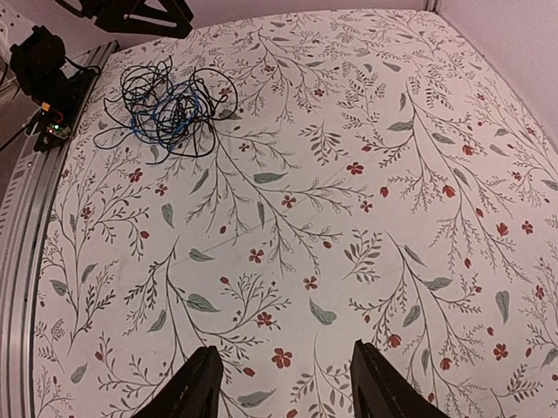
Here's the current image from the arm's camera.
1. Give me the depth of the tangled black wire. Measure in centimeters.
around 35.8 cm
